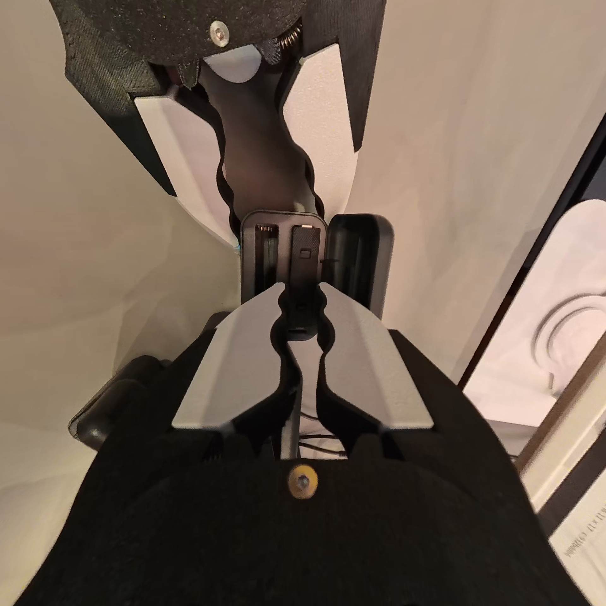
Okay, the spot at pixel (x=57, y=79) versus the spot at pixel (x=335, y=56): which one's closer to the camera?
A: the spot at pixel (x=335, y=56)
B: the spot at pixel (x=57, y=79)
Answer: A
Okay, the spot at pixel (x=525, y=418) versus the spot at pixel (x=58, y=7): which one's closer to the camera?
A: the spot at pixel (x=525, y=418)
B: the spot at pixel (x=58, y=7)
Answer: B
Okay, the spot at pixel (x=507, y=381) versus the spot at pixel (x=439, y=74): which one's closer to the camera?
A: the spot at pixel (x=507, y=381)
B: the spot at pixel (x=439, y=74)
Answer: B
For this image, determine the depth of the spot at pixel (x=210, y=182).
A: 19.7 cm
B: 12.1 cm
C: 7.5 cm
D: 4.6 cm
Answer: B
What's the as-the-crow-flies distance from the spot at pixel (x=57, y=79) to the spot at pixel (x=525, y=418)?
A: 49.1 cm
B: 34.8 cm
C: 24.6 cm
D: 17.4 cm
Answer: A
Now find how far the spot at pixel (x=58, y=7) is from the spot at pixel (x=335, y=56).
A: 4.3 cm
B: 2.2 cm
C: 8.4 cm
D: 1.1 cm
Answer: C
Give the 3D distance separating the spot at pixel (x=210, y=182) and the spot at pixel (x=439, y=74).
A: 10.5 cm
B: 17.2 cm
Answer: B
